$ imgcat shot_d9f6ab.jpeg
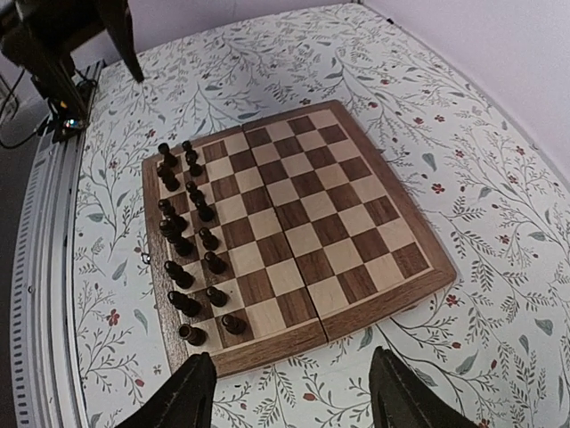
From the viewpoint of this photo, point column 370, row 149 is 35 centimetres away.
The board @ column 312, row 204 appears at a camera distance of 32 centimetres.
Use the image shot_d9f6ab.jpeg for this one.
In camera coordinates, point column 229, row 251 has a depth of 29 centimetres.
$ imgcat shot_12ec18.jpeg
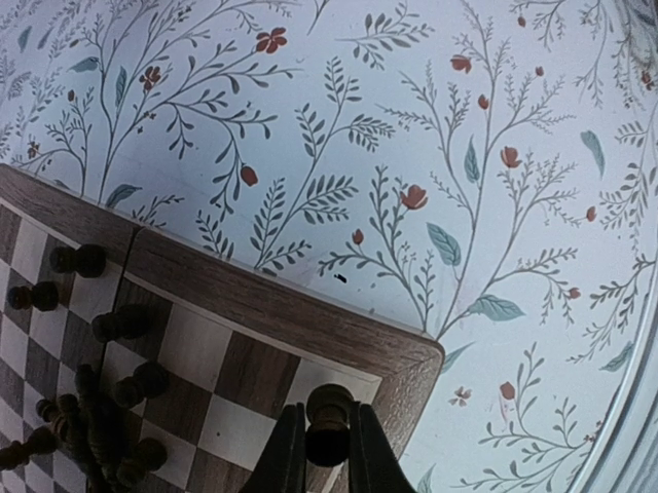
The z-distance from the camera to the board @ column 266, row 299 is 14 centimetres.
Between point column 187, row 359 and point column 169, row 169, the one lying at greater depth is point column 169, row 169.
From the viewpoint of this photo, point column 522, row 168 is 16 centimetres away.
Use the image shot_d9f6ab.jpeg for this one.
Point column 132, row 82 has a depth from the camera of 54 centimetres.
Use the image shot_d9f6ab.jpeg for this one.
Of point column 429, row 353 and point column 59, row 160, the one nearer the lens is point column 429, row 353.
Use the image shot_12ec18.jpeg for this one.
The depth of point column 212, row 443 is 13 centimetres.
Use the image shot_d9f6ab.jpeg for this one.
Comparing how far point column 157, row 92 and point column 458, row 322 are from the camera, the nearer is point column 458, row 322.
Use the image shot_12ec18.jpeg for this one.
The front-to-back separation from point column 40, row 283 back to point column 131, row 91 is 4 centimetres.
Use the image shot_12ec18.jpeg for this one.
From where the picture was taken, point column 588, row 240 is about 15 centimetres away.
